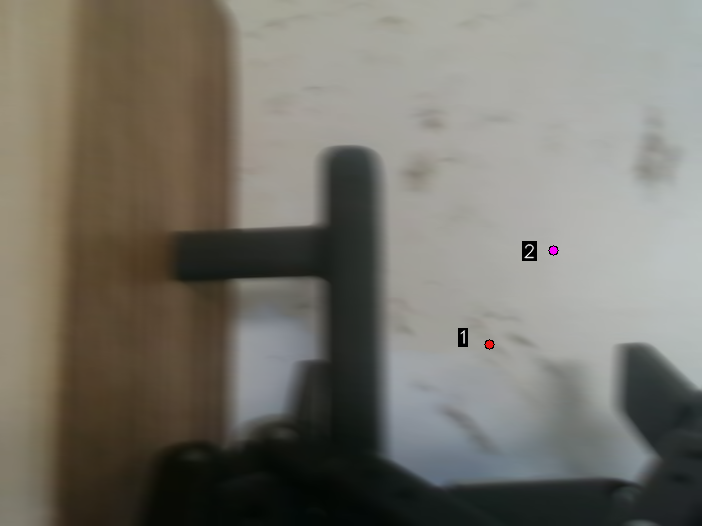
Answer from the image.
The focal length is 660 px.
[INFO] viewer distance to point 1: 230 millimeters
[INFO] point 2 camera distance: 232 millimeters
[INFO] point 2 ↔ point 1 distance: 40 millimeters
